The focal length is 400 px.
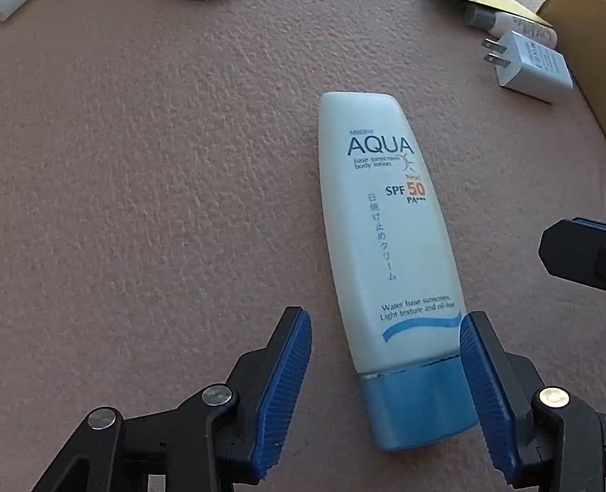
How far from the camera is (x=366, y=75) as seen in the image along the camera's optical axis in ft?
0.62

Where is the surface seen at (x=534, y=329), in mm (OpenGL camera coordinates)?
(109, -43, -168)

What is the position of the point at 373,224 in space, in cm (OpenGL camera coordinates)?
(2.5, 0.8, -14.0)

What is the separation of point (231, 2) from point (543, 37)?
0.675ft

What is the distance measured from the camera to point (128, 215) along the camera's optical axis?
149 mm

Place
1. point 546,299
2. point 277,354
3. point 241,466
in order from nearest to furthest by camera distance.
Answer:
1. point 241,466
2. point 277,354
3. point 546,299

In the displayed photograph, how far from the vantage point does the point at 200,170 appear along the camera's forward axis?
15.9 cm

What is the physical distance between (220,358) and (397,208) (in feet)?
0.28

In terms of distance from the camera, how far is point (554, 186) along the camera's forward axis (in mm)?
196

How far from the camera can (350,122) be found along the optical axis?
15.4cm

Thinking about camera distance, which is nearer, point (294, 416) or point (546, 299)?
point (294, 416)

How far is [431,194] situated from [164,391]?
0.12 metres

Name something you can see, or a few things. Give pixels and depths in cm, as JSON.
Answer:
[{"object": "desk", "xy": [88, 191], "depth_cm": 14.7}, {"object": "white plug adapter", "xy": [534, 67], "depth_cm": 19.1}, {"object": "white sunscreen tube", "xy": [383, 249], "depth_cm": 13.8}]

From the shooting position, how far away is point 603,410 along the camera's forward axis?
0.16 metres

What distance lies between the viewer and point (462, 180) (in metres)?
0.18

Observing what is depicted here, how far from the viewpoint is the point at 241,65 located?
177 mm

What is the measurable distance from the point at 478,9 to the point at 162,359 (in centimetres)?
25.8

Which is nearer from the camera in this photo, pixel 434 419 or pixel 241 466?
pixel 241 466
